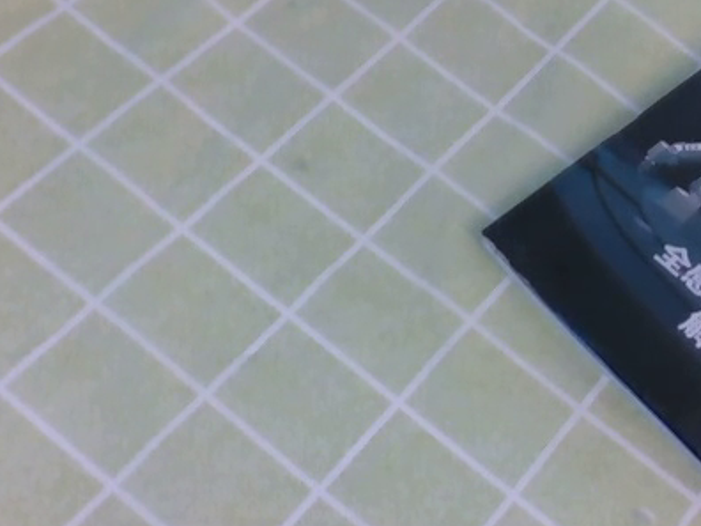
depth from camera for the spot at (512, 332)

36.5 cm.

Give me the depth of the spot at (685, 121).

41.2 cm.

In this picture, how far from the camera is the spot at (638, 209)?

39.0 cm.

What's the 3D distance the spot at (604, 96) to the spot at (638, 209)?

5.3 cm.

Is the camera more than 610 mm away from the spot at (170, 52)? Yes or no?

No.

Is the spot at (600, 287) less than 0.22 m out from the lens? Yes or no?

No.

